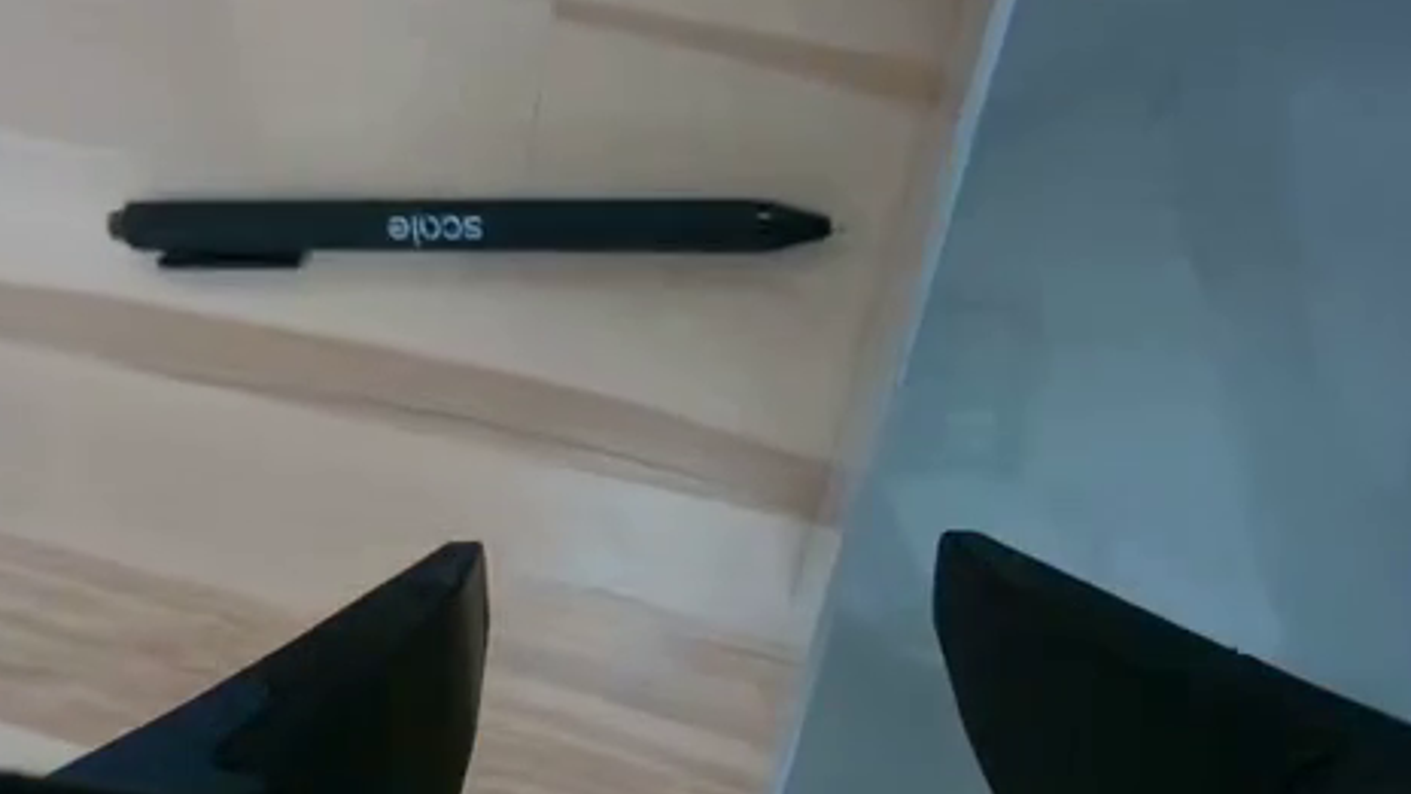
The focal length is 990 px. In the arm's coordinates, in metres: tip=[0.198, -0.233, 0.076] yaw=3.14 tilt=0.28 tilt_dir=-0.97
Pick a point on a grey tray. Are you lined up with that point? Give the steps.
Grey tray: at (1275, 308)
Going straight down, the gripper lands at: (739, 450)
Offset right in the picture ≈ 0.098 m
Offset up in the picture ≈ 0.028 m
Picture right, in the arm's axes = (cos(yaw), sin(yaw)) = (cos(3.14), sin(3.14)) = (-1.000, 0.002)
Picture up, in the arm's axes = (-sin(yaw), cos(yaw)) = (-0.002, -1.000)
Move = offset right × picture right + offset up × picture up = 0.098 × (-1.000, 0.002) + 0.028 × (-0.002, -1.000) = (-0.098, -0.028) m
Target = tip + move = (0.198, -0.233) + (-0.098, -0.028) = (0.100, -0.261) m
Length of the move = √((-0.098)² + (-0.028)²) = 0.102 m
Lined up (within 0.02 m)? 0.102 ≥ 0.02, so no
